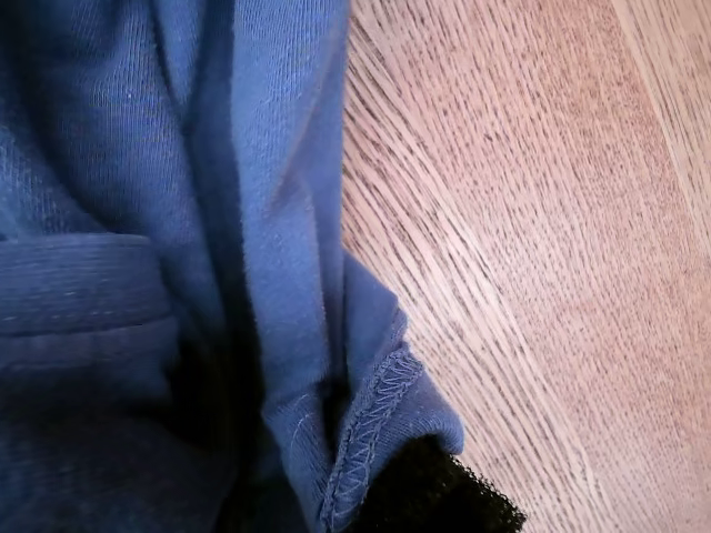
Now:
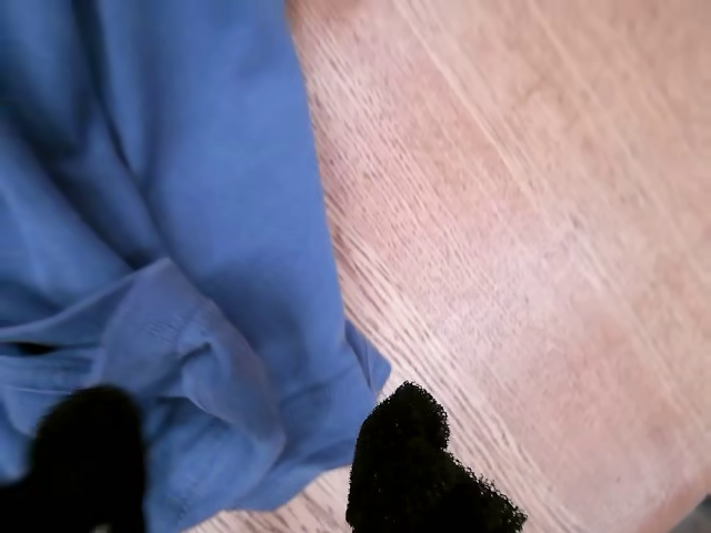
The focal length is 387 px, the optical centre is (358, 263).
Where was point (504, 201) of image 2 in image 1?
[655, 196]
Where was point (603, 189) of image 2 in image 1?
out of view
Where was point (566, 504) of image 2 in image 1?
out of view
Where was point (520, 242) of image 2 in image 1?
[660, 251]
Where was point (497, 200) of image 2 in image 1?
[646, 193]
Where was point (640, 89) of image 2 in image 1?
out of view
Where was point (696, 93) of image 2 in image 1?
out of view
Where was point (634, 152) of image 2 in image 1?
out of view
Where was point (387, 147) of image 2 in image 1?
[524, 101]
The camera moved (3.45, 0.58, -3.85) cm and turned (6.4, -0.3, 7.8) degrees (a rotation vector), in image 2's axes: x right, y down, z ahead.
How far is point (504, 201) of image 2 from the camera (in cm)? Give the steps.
Same point in image 1: (655, 196)
Lens distortion: small
With the camera's turn undone = (655, 196) rotated by (-6.4, 0.3, -7.8) degrees = (644, 201)
Shift in x = 644 − 504 = 140 px
Pixels from centre = 644 − 358 = 286 px
Depth = (focal length × move right − pixels from centre × move ahead) ÷ shift = (387 × 3.45 − 286 × (-3.85)) ÷ 140 = (1335.15 − (-1101.1)) ÷ 140 = 2436.25 ÷ 140 = 17.4 cm
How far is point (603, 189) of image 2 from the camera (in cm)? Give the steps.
Same point in image 1: out of view, so can't triangulate
Depth ≈ 18.0 cm
